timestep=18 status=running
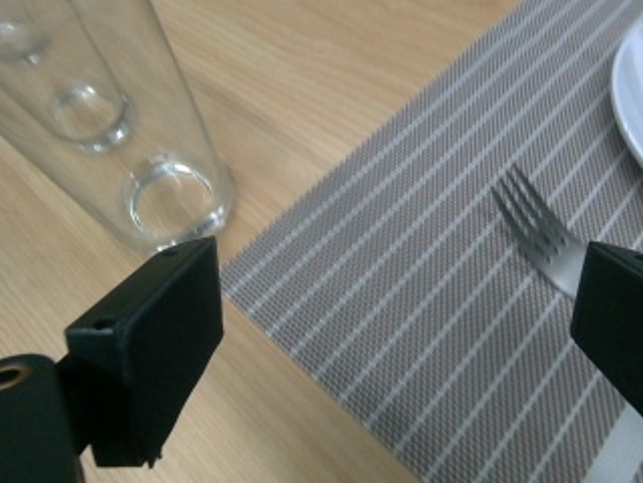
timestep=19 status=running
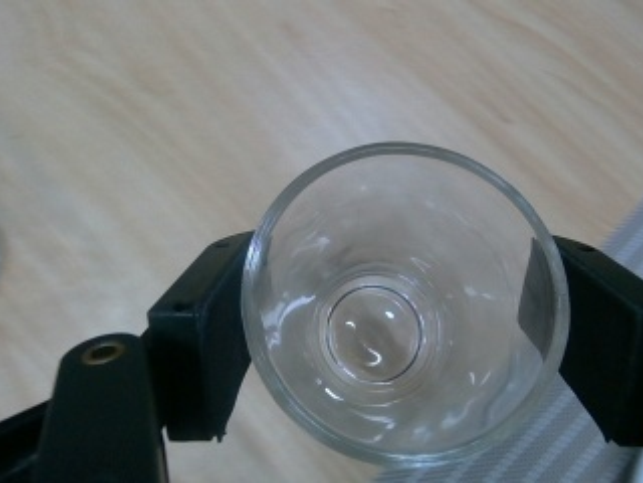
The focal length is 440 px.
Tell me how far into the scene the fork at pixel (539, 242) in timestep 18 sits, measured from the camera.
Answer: 6.9 inches.
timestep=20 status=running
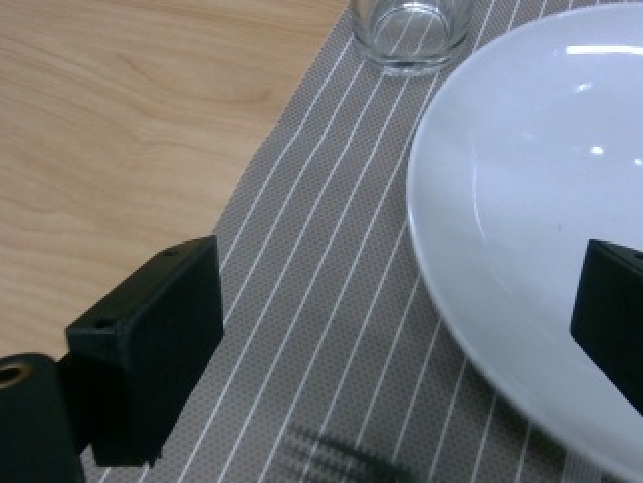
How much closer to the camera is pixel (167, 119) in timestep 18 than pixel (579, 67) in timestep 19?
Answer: 4.6 inches.
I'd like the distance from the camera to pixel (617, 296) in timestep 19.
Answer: 2.8 inches.
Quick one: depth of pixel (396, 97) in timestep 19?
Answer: 10.3 inches.
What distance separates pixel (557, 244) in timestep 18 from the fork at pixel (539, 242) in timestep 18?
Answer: 0.3 inches.
